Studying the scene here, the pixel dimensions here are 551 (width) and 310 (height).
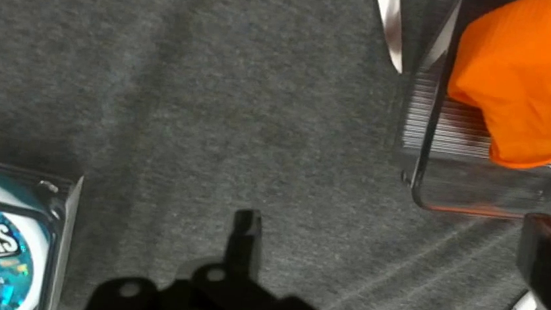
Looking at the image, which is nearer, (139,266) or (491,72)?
(491,72)

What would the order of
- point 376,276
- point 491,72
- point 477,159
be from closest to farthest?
point 491,72
point 477,159
point 376,276

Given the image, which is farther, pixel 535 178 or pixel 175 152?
pixel 535 178

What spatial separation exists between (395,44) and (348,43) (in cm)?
2.5

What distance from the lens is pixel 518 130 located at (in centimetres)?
23.4

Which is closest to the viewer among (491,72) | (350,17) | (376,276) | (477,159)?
(491,72)

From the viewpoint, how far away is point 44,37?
243 millimetres

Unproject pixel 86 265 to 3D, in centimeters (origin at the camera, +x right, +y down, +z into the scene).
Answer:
(-10.6, 6.3, 27.7)

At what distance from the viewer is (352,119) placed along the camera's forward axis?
0.883ft

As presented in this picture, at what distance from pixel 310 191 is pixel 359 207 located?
3.2 cm

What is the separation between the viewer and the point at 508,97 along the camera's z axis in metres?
0.21

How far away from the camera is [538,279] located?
0.466ft

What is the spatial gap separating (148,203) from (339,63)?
13.0 centimetres

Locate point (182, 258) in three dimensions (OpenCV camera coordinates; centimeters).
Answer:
(-5.4, 6.1, 28.3)

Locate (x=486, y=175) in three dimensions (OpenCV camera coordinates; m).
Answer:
(0.126, 0.012, 0.283)

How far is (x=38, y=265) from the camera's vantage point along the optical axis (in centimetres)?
21.7

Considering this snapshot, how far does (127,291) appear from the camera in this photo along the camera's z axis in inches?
4.16

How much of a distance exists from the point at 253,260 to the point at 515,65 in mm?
144

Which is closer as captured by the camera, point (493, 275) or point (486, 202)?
point (486, 202)

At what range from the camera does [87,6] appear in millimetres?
241

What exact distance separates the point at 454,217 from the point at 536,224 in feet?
0.50

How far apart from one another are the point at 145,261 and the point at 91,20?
13.2 centimetres

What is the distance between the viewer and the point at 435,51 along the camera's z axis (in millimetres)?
258
